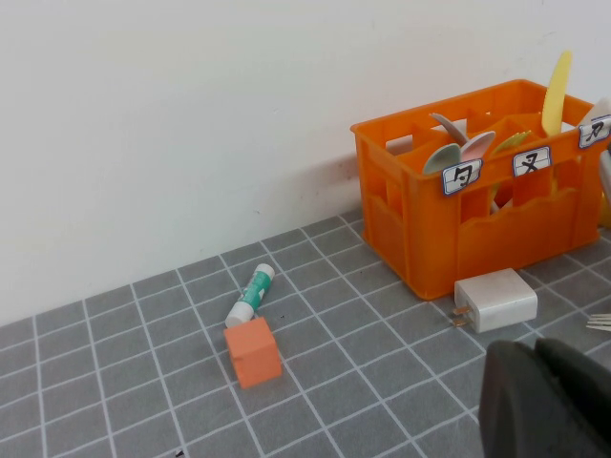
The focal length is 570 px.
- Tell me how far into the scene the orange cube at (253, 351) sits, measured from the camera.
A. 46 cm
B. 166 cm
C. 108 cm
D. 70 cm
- A
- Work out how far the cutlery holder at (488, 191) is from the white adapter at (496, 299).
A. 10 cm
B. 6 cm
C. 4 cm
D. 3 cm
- A
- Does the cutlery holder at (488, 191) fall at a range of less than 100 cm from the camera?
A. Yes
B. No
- A
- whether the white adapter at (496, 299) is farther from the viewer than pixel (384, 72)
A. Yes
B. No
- B
